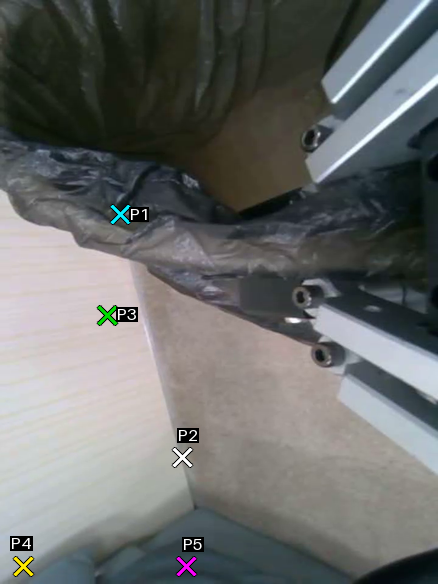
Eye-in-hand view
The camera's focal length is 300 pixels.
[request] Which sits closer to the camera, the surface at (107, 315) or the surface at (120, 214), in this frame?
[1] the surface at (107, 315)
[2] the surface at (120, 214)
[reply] 2
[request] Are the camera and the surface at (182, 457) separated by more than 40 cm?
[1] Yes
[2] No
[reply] 1
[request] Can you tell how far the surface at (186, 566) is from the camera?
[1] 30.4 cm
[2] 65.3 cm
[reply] 2
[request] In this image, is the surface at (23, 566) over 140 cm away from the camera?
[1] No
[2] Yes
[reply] 1
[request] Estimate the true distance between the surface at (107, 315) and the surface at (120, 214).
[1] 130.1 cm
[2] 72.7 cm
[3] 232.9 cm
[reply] 2
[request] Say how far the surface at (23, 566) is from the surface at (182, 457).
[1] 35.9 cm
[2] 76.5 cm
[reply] 1
